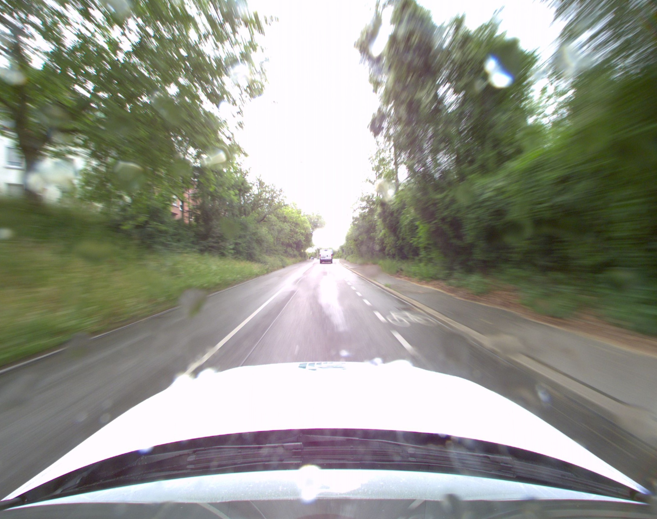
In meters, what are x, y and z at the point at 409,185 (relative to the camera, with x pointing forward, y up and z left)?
(10.86, 2.72, -2.99)

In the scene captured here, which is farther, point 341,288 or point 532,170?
point 341,288

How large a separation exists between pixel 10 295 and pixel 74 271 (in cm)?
130

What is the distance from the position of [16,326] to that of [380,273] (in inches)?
667

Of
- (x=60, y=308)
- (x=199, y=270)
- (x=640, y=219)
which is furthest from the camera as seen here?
(x=199, y=270)

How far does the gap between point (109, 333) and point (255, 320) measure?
341 cm

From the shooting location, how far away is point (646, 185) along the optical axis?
174 inches

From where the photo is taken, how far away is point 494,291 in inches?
326

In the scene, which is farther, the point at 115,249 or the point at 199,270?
the point at 199,270

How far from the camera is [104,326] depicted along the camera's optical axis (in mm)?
6701

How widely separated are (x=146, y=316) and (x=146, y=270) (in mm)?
2978

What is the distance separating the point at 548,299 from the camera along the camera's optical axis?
6.70 metres

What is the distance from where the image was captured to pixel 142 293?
9220 millimetres

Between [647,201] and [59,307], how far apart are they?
11.6m

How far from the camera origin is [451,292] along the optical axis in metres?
9.48

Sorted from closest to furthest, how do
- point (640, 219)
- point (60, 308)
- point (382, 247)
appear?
point (640, 219) < point (60, 308) < point (382, 247)

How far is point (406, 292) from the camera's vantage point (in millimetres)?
10185

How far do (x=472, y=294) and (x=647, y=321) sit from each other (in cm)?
430

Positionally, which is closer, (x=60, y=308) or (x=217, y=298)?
(x=60, y=308)

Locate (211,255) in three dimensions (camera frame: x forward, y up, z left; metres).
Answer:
(21.25, 0.32, 8.71)

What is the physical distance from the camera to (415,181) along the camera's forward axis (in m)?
10.7

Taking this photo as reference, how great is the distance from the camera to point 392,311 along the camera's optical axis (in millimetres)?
7583

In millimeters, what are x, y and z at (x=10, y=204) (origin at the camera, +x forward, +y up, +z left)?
(10082, 1963, 11579)
